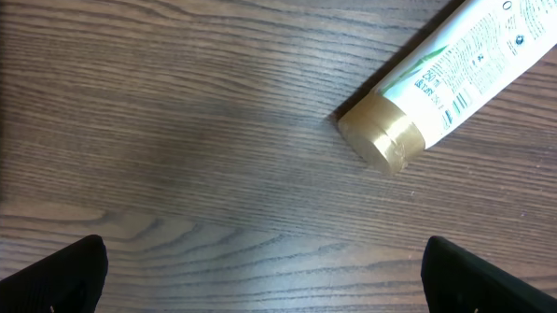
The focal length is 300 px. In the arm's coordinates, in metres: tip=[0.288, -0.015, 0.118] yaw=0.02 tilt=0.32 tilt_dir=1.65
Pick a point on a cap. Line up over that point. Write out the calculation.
Cap: pixel (382, 134)
Spot straight below the gripper: (262, 167)
Error right in the picture ≈ 0.068 m
Error up in the picture ≈ 0.030 m
Picture right, in the arm's axes = (cos(yaw), sin(yaw)) = (cos(0.02), sin(0.02)) = (1.000, 0.020)
Picture up, in the arm's axes = (-sin(yaw), cos(yaw)) = (-0.020, 1.000)
Move = error right * picture right + error up * picture up = 0.068 * (1.000, 0.020) + 0.030 * (-0.020, 1.000) = (0.067, 0.031) m
Target = tip + move = (0.288, -0.015) + (0.067, 0.031) = (0.355, 0.016) m
Distance to move = sqrt(0.067^2 + 0.031^2) = 0.074 m
Already lined up (within 0.02 m)? 0.074 >= 0.02, so no
